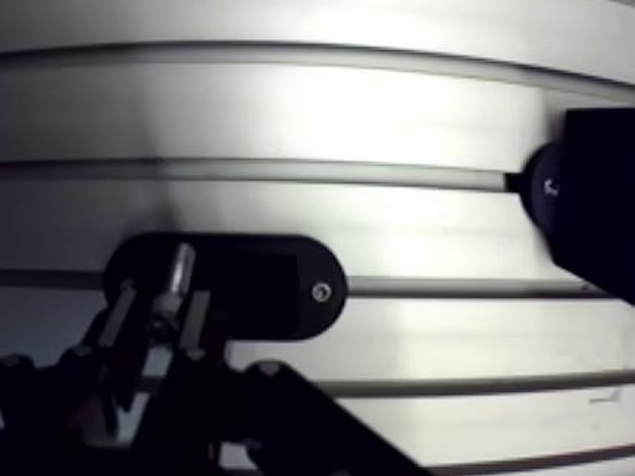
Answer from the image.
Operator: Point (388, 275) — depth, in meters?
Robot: 0.249 meters
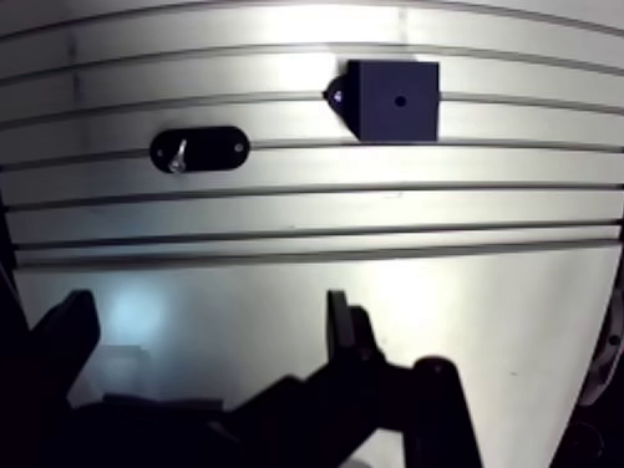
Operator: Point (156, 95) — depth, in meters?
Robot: 0.459 meters
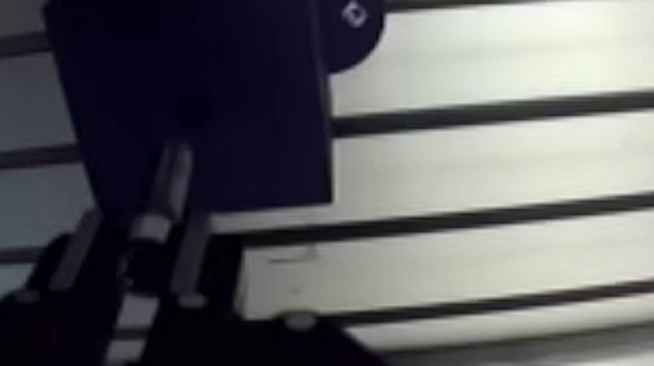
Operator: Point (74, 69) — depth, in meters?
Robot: 0.226 meters
